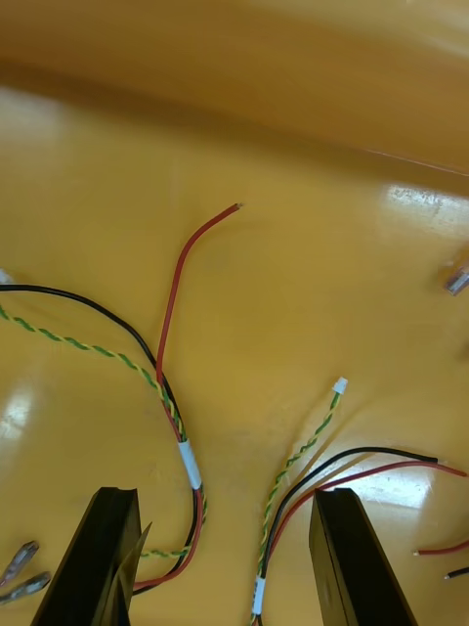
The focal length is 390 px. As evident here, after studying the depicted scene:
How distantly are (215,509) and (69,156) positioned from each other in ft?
0.48

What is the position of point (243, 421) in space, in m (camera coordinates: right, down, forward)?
(0.007, 0.042, 0.151)

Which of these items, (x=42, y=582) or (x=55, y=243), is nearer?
(x=55, y=243)

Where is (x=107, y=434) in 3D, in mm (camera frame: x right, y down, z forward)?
(-47, 48, 151)

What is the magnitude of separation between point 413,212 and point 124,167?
0.311 ft

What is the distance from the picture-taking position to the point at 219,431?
0.499 feet

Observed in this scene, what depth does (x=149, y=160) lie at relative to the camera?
0.12m

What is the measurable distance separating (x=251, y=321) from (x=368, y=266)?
44mm

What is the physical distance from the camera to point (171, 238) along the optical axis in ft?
0.42

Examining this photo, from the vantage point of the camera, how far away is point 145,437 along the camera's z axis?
15.2 centimetres

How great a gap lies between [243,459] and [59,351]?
0.273ft

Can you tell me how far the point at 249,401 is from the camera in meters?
0.15

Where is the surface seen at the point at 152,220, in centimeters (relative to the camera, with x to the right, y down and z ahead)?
(-2.4, -3.0, 12.6)

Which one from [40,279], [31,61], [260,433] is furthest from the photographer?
[260,433]

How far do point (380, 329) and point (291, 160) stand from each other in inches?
2.63

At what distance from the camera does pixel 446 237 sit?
0.424 feet

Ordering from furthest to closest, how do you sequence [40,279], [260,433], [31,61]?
[260,433]
[40,279]
[31,61]

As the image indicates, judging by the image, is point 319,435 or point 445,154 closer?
point 445,154

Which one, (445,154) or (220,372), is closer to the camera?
(445,154)

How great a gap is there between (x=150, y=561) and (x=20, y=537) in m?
0.06

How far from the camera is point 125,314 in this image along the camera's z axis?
0.445ft

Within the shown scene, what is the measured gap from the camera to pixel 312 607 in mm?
185

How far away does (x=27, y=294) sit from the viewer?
133mm
